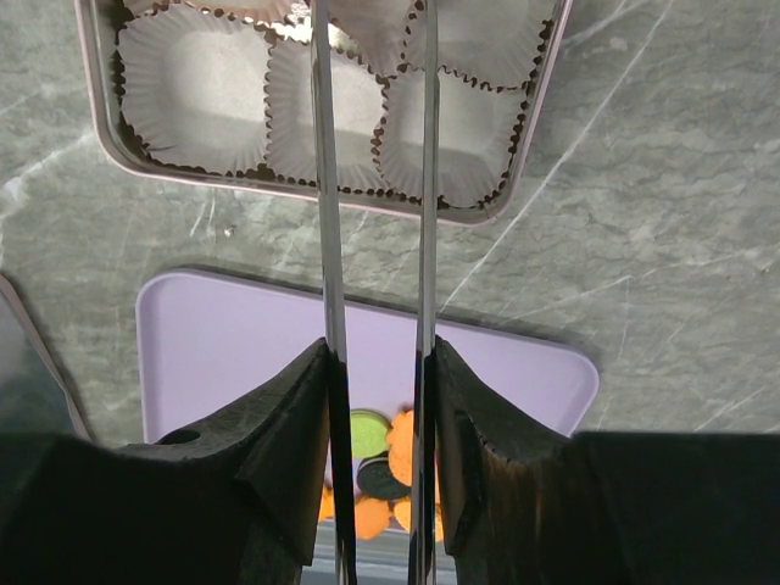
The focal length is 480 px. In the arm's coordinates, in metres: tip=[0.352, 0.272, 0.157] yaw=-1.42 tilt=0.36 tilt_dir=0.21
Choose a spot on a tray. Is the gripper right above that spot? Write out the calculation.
Tray: pixel (101, 57)
Going straight down, the gripper lands at: (397, 198)
Gap right in the image ≈ -0.119 m
Gap up in the image ≈ 0.076 m
Image right, in the arm's axes = (cos(yaw), sin(yaw)) = (cos(-1.42), sin(-1.42)) = (0.150, -0.989)
Image up, in the arm's axes = (-sin(yaw), cos(yaw)) = (0.989, 0.150)
Move = gap right × image right + gap up × image up = -0.119 × (0.150, -0.989) + 0.076 × (0.989, 0.150) = (0.057, 0.129) m
Goal = tip + move = (0.352, 0.272) + (0.057, 0.129) = (0.409, 0.401) m
Distance to move = √(0.057² + 0.129²) = 0.141 m
Lined up (within 0.02 m)? 0.141 ≥ 0.02, so no
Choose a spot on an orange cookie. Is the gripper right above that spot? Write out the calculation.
Orange cookie: pixel (372, 512)
Going straight down, the gripper lands at: (397, 198)
Gap right in the image ≈ -0.021 m
Gap up in the image ≈ -0.264 m
Image right, in the arm's axes = (cos(yaw), sin(yaw)) = (cos(-1.42), sin(-1.42)) = (0.150, -0.989)
Image up, in the arm's axes = (-sin(yaw), cos(yaw)) = (0.989, 0.150)
Move = gap right × image right + gap up × image up = -0.021 × (0.150, -0.989) + (-0.264) × (0.989, 0.150) = (-0.264, -0.019) m
Goal = tip + move = (0.352, 0.272) + (-0.264, -0.019) = (0.088, 0.253) m
Distance to move = √((-0.264)² + (-0.019)²) = 0.265 m
Lined up (within 0.02 m)? 0.265 ≥ 0.02, so no
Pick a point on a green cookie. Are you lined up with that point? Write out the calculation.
Green cookie: pixel (369, 425)
Going straight down, the gripper lands at: (397, 198)
Gap right in the image ≈ -0.021 m
Gap up in the image ≈ -0.171 m
Image right, in the arm's axes = (cos(yaw), sin(yaw)) = (cos(-1.42), sin(-1.42)) = (0.150, -0.989)
Image up, in the arm's axes = (-sin(yaw), cos(yaw)) = (0.989, 0.150)
Move = gap right × image right + gap up × image up = -0.021 × (0.150, -0.989) + (-0.171) × (0.989, 0.150) = (-0.172, -0.005) m
Goal = tip + move = (0.352, 0.272) + (-0.172, -0.005) = (0.180, 0.267) m
Distance to move = √((-0.172)² + (-0.005)²) = 0.172 m
Lined up (within 0.02 m)? 0.172 ≥ 0.02, so no
